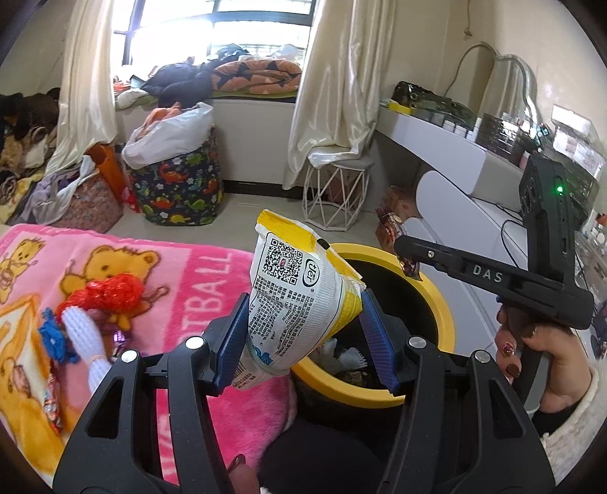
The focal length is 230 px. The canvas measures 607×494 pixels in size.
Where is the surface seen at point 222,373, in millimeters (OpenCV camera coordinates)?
(-28, 46, 70)

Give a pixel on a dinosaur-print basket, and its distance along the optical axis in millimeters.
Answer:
[178,190], 1003 millimeters

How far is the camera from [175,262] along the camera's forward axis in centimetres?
32.8

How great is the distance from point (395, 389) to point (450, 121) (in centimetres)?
126.2

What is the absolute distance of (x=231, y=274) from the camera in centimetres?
34.0

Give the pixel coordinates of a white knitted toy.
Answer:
(84, 334)

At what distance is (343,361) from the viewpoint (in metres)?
0.441

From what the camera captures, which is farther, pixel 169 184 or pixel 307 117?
pixel 307 117

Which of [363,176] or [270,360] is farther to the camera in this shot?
[363,176]

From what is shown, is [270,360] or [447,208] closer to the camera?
[270,360]

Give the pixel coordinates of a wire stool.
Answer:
[338,194]

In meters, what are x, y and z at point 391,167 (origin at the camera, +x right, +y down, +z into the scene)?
(0.574, -0.481, 1.391)

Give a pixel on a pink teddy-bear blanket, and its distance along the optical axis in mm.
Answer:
(182,281), 306 mm

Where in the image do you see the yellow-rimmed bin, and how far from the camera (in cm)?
[442,304], 31.4 cm

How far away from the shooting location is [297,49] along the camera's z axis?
1.146 metres

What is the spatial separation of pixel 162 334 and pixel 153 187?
0.992 metres

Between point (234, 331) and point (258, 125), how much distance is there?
4.580 feet

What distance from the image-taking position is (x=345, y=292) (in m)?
0.104

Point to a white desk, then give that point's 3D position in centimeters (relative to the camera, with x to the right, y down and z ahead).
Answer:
(436, 141), at (45.7, -34.5, 65.3)

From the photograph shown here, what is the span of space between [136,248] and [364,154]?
117.6cm

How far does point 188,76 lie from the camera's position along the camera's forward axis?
3.284 ft

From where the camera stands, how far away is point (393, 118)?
972 mm

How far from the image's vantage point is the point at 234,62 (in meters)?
1.049
